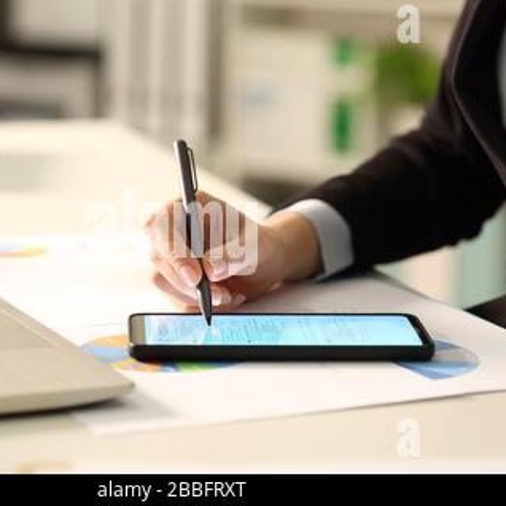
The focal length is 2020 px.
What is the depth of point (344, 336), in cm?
104.1
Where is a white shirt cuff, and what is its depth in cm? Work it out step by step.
Position in the image: (328, 234)
Endpoints: (309, 199), (346, 268)
Size in the image = √((346 − 309)² + (268 − 199)²) = 78 px
Physical size ≈ 4.7 cm
Depth = focal length × physical size ÷ size in the image = 2020 × 4.7 ÷ 78 = 121.7 cm
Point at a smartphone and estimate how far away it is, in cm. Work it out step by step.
Position in the image: (279, 336)
Endpoints: (129, 336), (432, 339)
Size in the image = √((432 − 129)² + (339 − 336)²) = 303 px
Physical size ≈ 15.6 cm
Depth = focal length × physical size ÷ size in the image = 2020 × 15.6 ÷ 303 = 104.0 cm
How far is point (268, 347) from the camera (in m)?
1.024
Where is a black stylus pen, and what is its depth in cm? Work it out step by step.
Position in the image: (193, 220)
Endpoints: (182, 140), (209, 325)
Size in the image = √((209 − 182)² + (325 − 140)²) = 187 px
Physical size ≈ 10.1 cm
Depth = focal length × physical size ÷ size in the image = 2020 × 10.1 ÷ 187 = 109.1 cm
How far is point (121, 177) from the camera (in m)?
1.536
